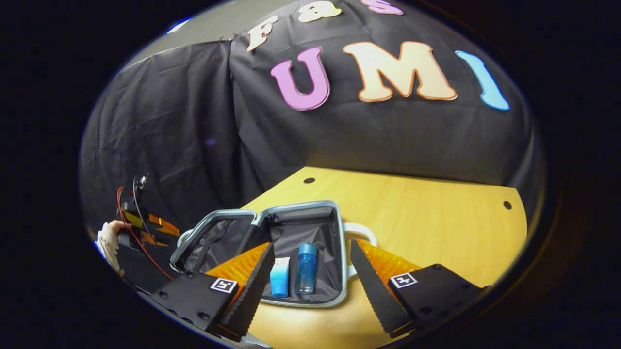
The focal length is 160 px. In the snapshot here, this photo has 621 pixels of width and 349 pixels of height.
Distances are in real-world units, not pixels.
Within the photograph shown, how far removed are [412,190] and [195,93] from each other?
1.30 meters

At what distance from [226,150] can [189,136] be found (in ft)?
1.02

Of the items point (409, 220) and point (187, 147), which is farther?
point (187, 147)

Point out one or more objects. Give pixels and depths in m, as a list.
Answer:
- white handle (363, 230): 0.321 m
- yellow wooden table (427, 218): 0.340 m
- blue bottle (306, 269): 0.265 m
- suitcase (301, 242): 0.365 m

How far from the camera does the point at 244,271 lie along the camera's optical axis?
3.56 inches

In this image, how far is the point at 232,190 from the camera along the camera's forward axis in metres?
1.10

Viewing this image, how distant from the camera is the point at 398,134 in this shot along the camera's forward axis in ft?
1.60

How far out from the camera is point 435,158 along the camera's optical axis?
43.9cm

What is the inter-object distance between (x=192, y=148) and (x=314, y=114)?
79.4 cm

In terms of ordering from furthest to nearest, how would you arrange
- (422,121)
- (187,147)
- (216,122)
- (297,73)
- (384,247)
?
(216,122), (187,147), (297,73), (422,121), (384,247)

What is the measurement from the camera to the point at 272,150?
954mm

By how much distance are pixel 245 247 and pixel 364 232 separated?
26.6 centimetres

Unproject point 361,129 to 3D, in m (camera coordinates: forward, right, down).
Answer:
(0.566, 0.203, -0.220)

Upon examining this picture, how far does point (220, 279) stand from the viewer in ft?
0.22

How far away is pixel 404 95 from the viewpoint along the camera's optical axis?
1.297 feet

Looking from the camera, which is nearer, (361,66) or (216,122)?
(361,66)

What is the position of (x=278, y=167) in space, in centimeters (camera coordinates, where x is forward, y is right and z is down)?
(101.4, -20.7, -8.2)

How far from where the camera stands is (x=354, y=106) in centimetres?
53.0
